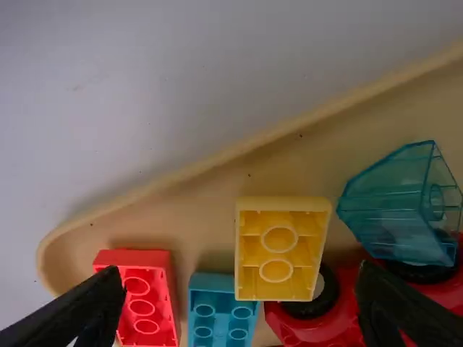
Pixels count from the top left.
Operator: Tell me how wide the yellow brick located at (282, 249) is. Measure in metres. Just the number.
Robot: 0.032
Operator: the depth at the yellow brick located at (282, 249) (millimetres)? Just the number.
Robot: 105
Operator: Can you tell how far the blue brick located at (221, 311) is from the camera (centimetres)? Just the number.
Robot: 12.8
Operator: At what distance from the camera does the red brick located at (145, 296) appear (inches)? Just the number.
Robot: 5.4
